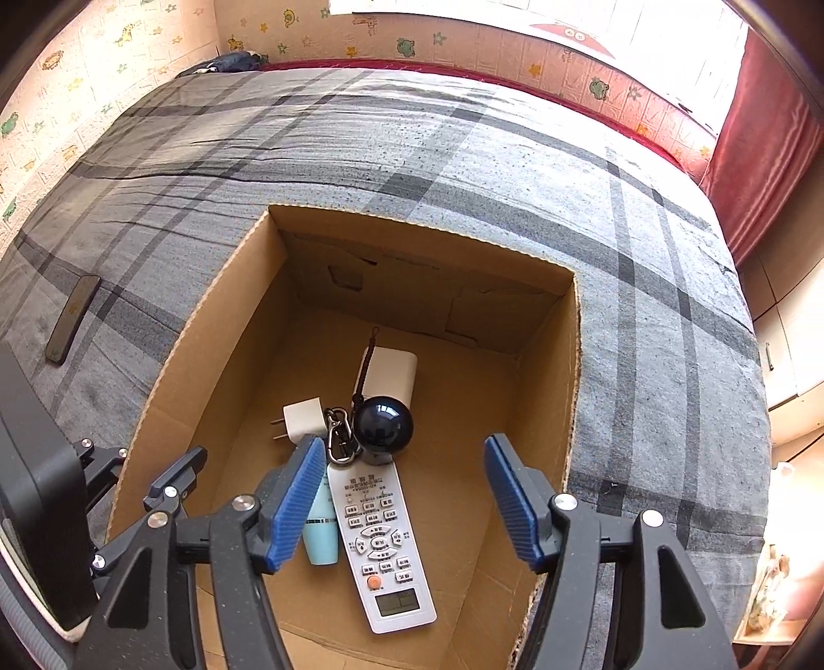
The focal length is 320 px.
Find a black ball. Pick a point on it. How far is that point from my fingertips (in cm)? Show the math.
Where the fingertips would meet: at (408, 445), depth ~ 12.9 cm
Black ball: at (381, 422), depth ~ 18.4 cm
Forward = object depth - fingertip depth = 18.4 - 12.9 = 5.5 cm
Right of the fingertips ~ -1.5 cm
Down from the fingertips ~ 0.1 cm
Straight-line distance = sqrt(forward**2 + right**2 + down**2) = sqrt(5.5**2 + (-1.5)**2 + 0.1**2) = 5.7 cm
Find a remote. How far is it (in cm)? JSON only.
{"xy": [367, 496], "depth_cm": 19.6}
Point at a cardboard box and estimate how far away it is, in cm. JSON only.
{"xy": [278, 331], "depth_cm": 26.2}
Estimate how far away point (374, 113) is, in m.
0.477
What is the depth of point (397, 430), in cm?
18.5
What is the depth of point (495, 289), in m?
0.208
